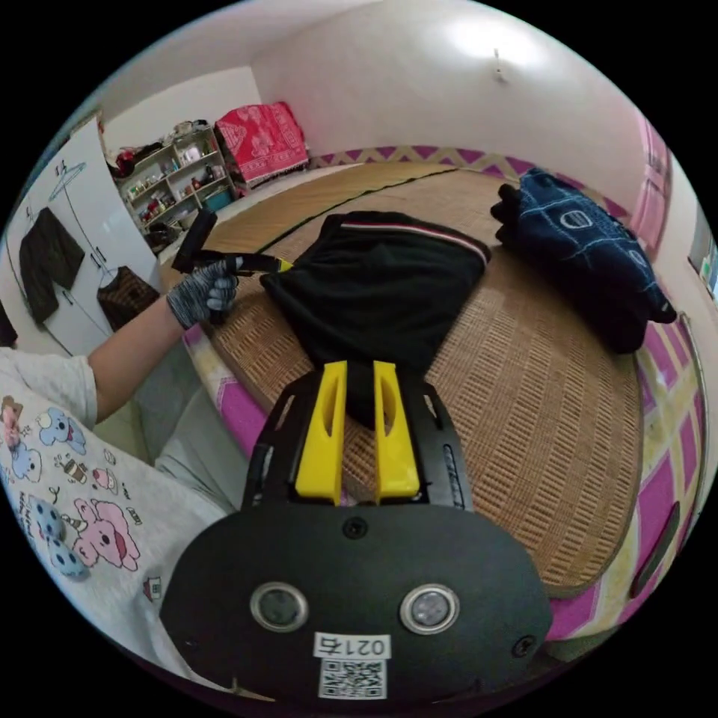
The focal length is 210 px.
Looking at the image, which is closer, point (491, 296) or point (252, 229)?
point (491, 296)

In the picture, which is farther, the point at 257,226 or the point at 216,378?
the point at 257,226

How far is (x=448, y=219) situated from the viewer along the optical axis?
0.46 meters

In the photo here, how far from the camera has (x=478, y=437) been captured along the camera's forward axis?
0.576 feet

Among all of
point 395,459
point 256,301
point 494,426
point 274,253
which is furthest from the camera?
point 274,253

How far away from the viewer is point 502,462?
15.7 centimetres

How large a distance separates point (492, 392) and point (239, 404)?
0.31m

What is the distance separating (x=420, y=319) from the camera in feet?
0.81

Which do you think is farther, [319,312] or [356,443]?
[319,312]

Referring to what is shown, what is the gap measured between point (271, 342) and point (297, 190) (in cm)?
131.3

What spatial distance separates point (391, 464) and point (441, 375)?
17.3 centimetres

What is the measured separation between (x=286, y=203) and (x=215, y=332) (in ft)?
2.82

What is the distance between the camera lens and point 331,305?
0.28 metres

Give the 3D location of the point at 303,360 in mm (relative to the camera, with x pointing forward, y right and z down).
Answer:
(256, -72, -4)

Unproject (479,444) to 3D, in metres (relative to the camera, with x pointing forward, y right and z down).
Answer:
(0.171, 0.111, 0.075)

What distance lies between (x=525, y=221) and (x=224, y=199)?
2.80 meters

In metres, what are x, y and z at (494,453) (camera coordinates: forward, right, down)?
(0.163, 0.125, 0.084)

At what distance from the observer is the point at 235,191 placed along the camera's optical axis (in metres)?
1.63

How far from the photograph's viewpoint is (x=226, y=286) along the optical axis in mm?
282

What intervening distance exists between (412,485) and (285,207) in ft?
3.53

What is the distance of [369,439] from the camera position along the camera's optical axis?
192mm

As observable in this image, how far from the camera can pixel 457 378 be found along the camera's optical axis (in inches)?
8.43

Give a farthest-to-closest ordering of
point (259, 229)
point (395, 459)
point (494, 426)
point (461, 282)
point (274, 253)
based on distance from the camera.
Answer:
point (259, 229)
point (274, 253)
point (461, 282)
point (494, 426)
point (395, 459)
